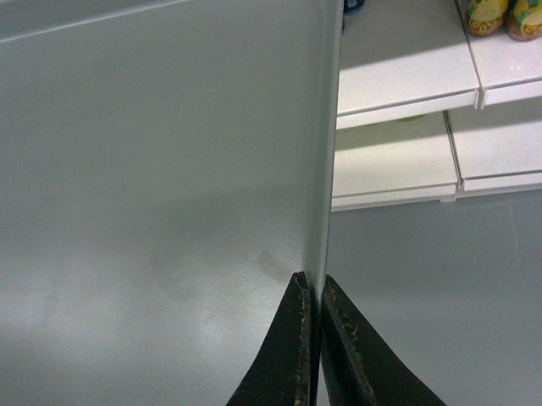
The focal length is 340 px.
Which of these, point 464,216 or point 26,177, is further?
point 464,216

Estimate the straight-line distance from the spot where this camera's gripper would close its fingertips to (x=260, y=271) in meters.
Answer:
0.017

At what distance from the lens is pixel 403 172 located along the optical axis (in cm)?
83.0

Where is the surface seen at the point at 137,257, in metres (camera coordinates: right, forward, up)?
(-0.051, 0.124, -0.017)

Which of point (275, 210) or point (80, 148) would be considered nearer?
point (275, 210)

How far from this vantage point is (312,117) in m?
0.122

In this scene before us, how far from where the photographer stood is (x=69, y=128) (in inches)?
6.09

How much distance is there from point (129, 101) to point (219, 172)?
0.199 ft

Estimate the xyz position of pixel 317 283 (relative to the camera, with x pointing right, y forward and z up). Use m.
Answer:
(0.010, 0.092, -0.020)

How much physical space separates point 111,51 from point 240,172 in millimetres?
100

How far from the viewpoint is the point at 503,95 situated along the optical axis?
584mm

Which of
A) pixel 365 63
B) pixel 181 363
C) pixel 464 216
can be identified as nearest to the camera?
pixel 181 363

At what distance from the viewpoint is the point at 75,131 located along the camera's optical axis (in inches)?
6.02

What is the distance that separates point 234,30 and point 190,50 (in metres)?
0.021

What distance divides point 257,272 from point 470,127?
0.869 m

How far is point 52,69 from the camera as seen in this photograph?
17.2 centimetres

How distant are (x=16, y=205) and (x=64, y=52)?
8.3cm

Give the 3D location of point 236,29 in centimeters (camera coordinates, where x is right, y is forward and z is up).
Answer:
(-1.8, 14.5, 7.7)

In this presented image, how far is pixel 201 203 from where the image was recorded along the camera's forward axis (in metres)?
0.124

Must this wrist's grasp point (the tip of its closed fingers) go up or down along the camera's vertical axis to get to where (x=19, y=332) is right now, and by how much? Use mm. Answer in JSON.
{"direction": "down", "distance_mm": 25}

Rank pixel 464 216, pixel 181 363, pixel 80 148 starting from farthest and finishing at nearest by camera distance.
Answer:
pixel 464 216 → pixel 80 148 → pixel 181 363

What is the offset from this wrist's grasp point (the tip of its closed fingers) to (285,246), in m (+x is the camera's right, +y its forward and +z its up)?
(-0.007, 0.008, 0.011)

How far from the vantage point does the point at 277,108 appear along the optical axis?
0.127 metres

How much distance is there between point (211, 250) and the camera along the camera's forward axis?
11.7 cm

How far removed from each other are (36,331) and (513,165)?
889mm

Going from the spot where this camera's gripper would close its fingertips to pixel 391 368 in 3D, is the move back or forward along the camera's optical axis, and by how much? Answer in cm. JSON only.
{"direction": "back", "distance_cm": 3.6}

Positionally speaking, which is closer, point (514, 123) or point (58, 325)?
point (58, 325)
